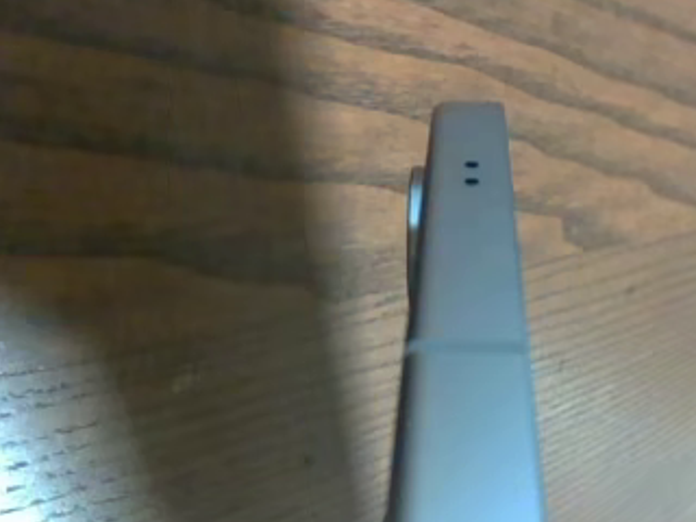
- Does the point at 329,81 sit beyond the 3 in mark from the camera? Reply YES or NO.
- YES
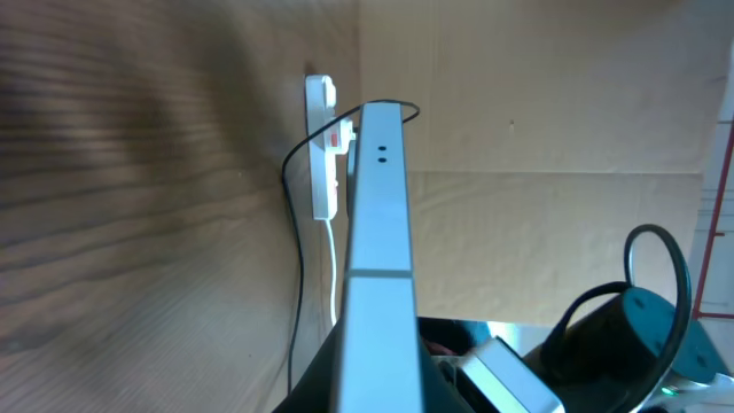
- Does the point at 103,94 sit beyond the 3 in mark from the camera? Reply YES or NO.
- YES
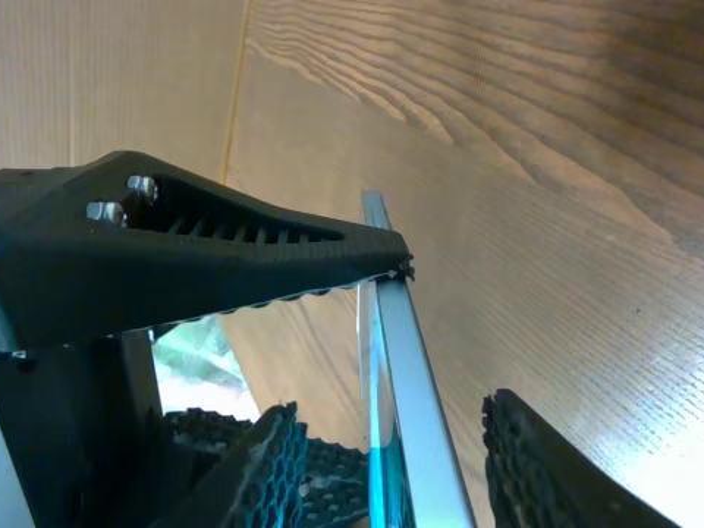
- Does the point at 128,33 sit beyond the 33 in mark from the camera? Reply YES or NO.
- NO
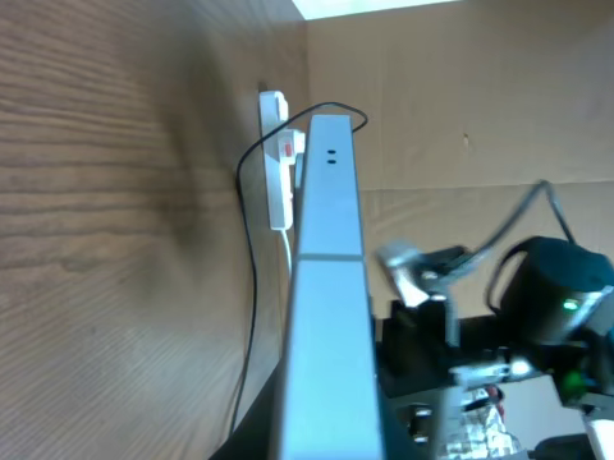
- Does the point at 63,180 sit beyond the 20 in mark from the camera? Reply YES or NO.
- NO
